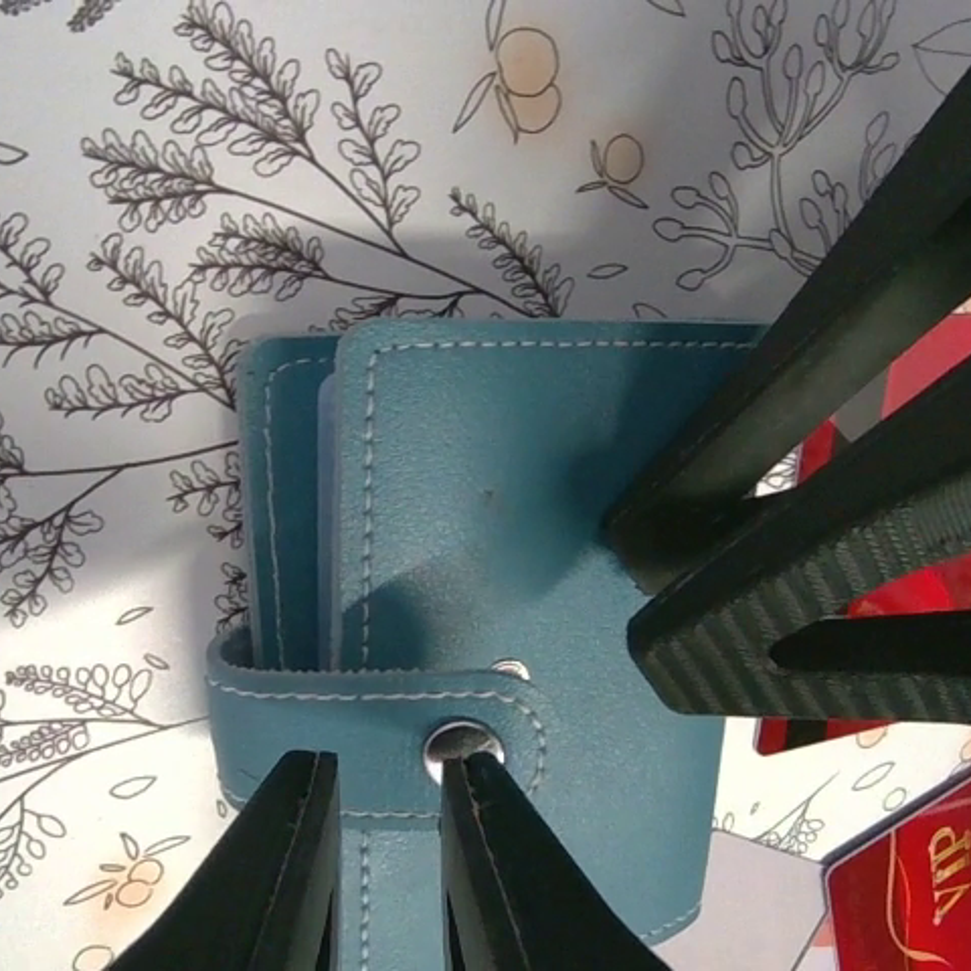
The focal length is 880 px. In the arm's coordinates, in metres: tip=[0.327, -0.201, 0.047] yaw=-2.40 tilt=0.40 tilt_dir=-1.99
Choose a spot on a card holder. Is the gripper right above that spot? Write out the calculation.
Card holder: at (496, 423)
Where the gripper would land: (350, 728)
Offset right in the picture: about 0.022 m
Offset up in the picture: about 0.036 m
Picture right, in the arm's axes = (cos(yaw), sin(yaw)) = (cos(-2.40), sin(-2.40)) = (-0.737, -0.675)
Picture up, in the arm's axes = (-sin(yaw), cos(yaw)) = (0.675, -0.737)
Move = offset right * picture right + offset up * picture up = 0.022 * (-0.737, -0.675) + 0.036 * (0.675, -0.737) = (0.008, -0.041) m
New position = tip + move = (0.327, -0.201) + (0.008, -0.041) = (0.335, -0.242) m
Distance to move = sqrt(0.008^2 + (-0.041)^2) = 0.042 m
Lined up (within 0.02 m)? 0.042 >= 0.02, so no
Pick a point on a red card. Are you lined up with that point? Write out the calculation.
Red card: at (919, 889)
Where the gripper would land: (350, 728)
Offset right in the picture: about 0.145 m
Offset up in the picture: about -0.090 m
Picture right, in the arm's axes = (cos(yaw), sin(yaw)) = (cos(-2.40), sin(-2.40)) = (-0.737, -0.675)
Picture up, in the arm's axes = (-sin(yaw), cos(yaw)) = (0.675, -0.737)
Move = offset right * picture right + offset up * picture up = 0.145 * (-0.737, -0.675) + (-0.090) * (0.675, -0.737) = (-0.168, -0.032) m
New position = tip + move = (0.327, -0.201) + (-0.168, -0.032) = (0.159, -0.233) m
Distance to move = sqrt((-0.168)^2 + (-0.032)^2) = 0.171 m
Lined up (within 0.02 m)? 0.171 >= 0.02, so no
